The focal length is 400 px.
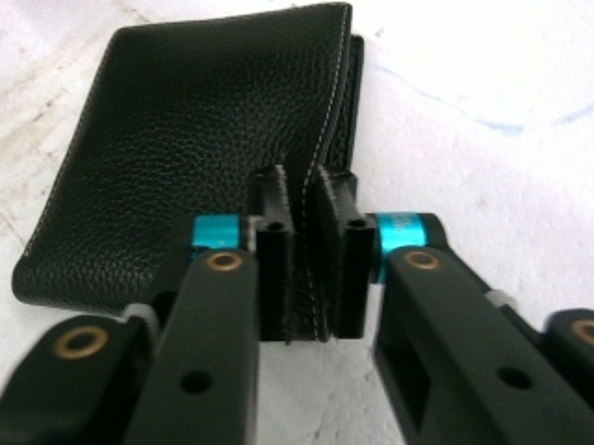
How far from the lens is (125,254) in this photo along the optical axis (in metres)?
0.107

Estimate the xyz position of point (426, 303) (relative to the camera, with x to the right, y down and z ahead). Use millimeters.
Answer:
(21, 13, 67)

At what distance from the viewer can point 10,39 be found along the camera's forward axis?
17.8 centimetres

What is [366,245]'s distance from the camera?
3.35 inches

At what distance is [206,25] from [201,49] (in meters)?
0.014

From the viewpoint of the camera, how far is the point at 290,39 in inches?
5.30

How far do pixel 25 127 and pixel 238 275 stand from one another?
142 mm

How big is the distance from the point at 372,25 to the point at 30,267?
148mm

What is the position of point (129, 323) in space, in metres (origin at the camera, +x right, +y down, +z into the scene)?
(-0.026, 0.015, 0.060)

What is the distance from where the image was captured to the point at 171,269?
0.078m

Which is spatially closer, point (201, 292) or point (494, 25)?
point (201, 292)

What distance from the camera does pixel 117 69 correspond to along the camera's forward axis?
0.146 m

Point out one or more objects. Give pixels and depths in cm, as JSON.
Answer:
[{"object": "black wallet", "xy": [190, 147], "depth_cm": 12.1}]

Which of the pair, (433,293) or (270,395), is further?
(270,395)

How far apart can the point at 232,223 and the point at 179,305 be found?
0.098 ft

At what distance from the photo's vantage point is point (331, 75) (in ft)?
0.408

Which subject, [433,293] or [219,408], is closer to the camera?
[219,408]

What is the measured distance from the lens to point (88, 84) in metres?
0.162
